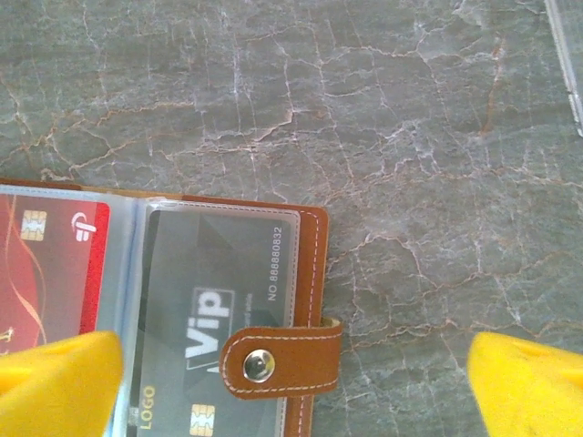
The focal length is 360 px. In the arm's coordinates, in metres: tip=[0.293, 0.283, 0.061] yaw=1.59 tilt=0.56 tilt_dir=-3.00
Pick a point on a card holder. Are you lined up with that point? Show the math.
Card holder: at (304, 350)
Where the gripper would land: (301, 331)
Gap right in the image: about 0.001 m
Gap up in the image: about -0.006 m
Image right, in the arm's axes = (cos(yaw), sin(yaw)) = (cos(1.59), sin(1.59)) = (-0.019, 1.000)
Image up, in the arm's axes = (-sin(yaw), cos(yaw)) = (-1.000, -0.019)
Move = gap right * image right + gap up * image up = 0.001 * (-0.019, 1.000) + (-0.006) * (-1.000, -0.019) = (0.006, 0.001) m
Target = tip + move = (0.293, 0.283) + (0.006, 0.001) = (0.299, 0.284) m
Length of the move = sqrt(0.006^2 + 0.001^2) = 0.006 m
Lined up (within 0.02 m)? 0.006 < 0.02, so yes
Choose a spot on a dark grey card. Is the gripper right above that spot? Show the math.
Dark grey card: at (219, 273)
Where the gripper would land: (301, 331)
Gap right in the image: about -0.030 m
Gap up in the image: about 0.018 m
Image right, in the arm's axes = (cos(yaw), sin(yaw)) = (cos(1.59), sin(1.59)) = (-0.019, 1.000)
Image up, in the arm's axes = (-sin(yaw), cos(yaw)) = (-1.000, -0.019)
Move = gap right * image right + gap up * image up = -0.030 * (-0.019, 1.000) + 0.018 * (-1.000, -0.019) = (-0.017, -0.030) m
Target = tip + move = (0.293, 0.283) + (-0.017, -0.030) = (0.276, 0.253) m
Length of the move = sqrt((-0.017)^2 + (-0.030)^2) = 0.034 m
Lined up (within 0.02 m)? 0.034 >= 0.02, so no
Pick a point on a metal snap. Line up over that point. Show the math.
Metal snap: at (260, 361)
Where the gripper would land: (301, 331)
Gap right in the image: about -0.013 m
Gap up in the image: about -0.009 m
Image right, in the arm's axes = (cos(yaw), sin(yaw)) = (cos(1.59), sin(1.59)) = (-0.019, 1.000)
Image up, in the arm's axes = (-sin(yaw), cos(yaw)) = (-1.000, -0.019)
Move = gap right * image right + gap up * image up = -0.013 * (-0.019, 1.000) + (-0.009) * (-1.000, -0.019) = (0.009, -0.013) m
Target = tip + move = (0.293, 0.283) + (0.009, -0.013) = (0.302, 0.270) m
Length of the move = sqrt(0.009^2 + (-0.013)^2) = 0.016 m
Already lined up (within 0.02 m)? 0.016 < 0.02, so yes
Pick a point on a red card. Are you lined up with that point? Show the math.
Red card: at (53, 238)
Where the gripper would land: (301, 331)
Gap right in the image: about -0.090 m
Gap up in the image: about 0.030 m
Image right, in the arm's axes = (cos(yaw), sin(yaw)) = (cos(1.59), sin(1.59)) = (-0.019, 1.000)
Image up, in the arm's axes = (-sin(yaw), cos(yaw)) = (-1.000, -0.019)
Move = gap right * image right + gap up * image up = -0.090 * (-0.019, 1.000) + 0.030 * (-1.000, -0.019) = (-0.028, -0.091) m
Target = tip + move = (0.293, 0.283) + (-0.028, -0.091) = (0.265, 0.192) m
Length of the move = sqrt((-0.028)^2 + (-0.091)^2) = 0.095 m
Lined up (within 0.02 m)? 0.095 >= 0.02, so no
